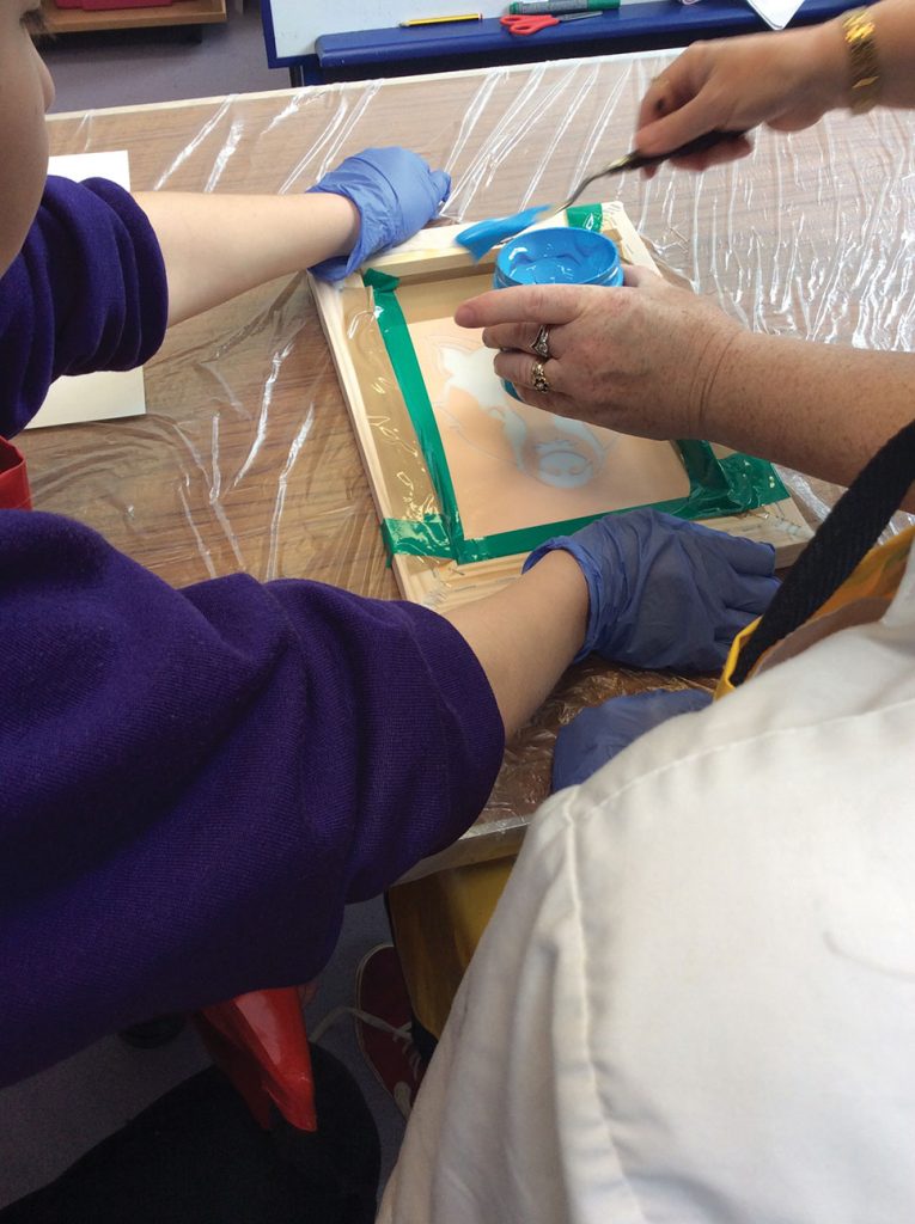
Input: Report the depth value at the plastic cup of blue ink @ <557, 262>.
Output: 93.2cm
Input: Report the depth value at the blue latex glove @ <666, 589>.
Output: 80.2cm
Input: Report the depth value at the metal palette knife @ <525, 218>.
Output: 99.2cm
